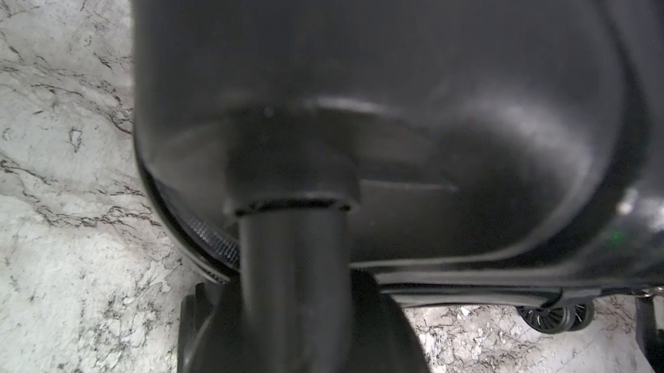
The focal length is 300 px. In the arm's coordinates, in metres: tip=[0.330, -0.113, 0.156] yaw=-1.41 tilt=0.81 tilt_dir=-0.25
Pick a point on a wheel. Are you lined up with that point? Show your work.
Wheel: at (548, 320)
Where the gripper would land if lowered straight down: (304, 355)
Offset right in the picture ≈ 0.280 m
Offset up in the picture ≈ -0.018 m, ignoring height (the point only appears above the landing spot because of the viewpoint)
Picture right, in the arm's axes = (cos(yaw), sin(yaw)) = (cos(-1.41), sin(-1.41)) = (0.160, -0.987)
Picture up, in the arm's axes = (-sin(yaw), cos(yaw)) = (0.987, 0.160)
Move = offset right * picture right + offset up * picture up = 0.280 * (0.160, -0.987) + (-0.018) * (0.987, 0.160) = (0.027, -0.279) m
Goal = tip + move = (0.330, -0.113) + (0.027, -0.279) = (0.357, -0.392) m
Distance to move = sqrt(0.027^2 + (-0.279)^2) = 0.280 m
Lined up (within 0.02 m)? 0.280 >= 0.02, so no
